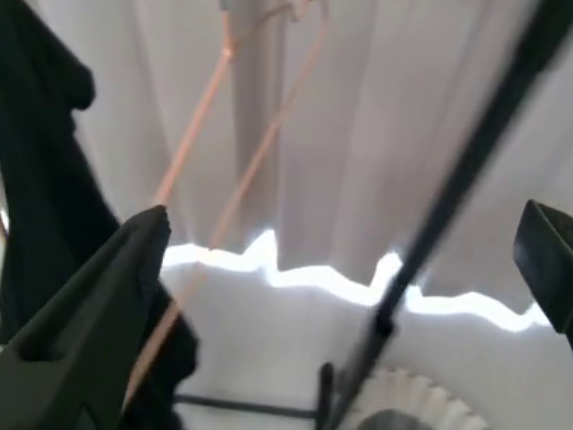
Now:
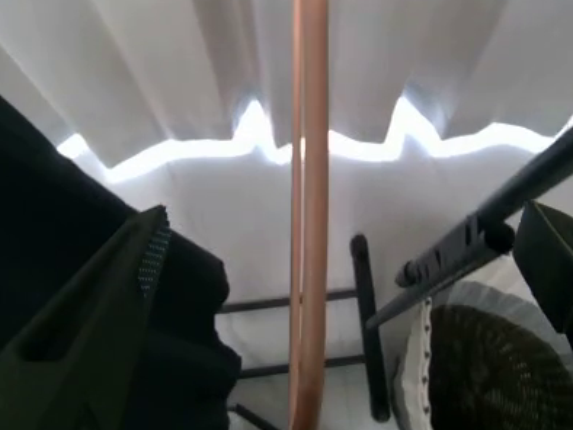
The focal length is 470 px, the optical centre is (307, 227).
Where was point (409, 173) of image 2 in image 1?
hidden
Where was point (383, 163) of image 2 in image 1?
[363, 306]
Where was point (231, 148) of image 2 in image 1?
[240, 264]
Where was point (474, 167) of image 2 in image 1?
[447, 328]
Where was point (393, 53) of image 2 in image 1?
[383, 213]
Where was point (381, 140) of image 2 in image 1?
[367, 283]
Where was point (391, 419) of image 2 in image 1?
out of view
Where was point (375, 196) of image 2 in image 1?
[352, 333]
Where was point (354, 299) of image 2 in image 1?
[312, 421]
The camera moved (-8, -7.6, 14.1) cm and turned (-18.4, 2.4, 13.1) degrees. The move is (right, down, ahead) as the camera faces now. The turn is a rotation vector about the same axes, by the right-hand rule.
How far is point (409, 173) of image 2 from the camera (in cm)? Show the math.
In image 1: hidden, so can't triangulate
Depth by eye ≈ 112.9 cm
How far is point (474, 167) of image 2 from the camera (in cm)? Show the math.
In image 1: (447, 328)
Lens distortion: small
With the camera's turn undone = (447, 328) rotated by (18.4, -2.4, -13.1) degrees = (427, 145)
Shift in x = 427 − 474 = -47 px
Pixels from centre = 427 − 307 = 120 px
Depth = (focal length × move right − pixels from centre × move ahead) / shift = (470 × (-8) − 120 × 14.1) / (-47) = (-3760 − 1692) / (-47) = -5452 / (-47) = 116.0 cm
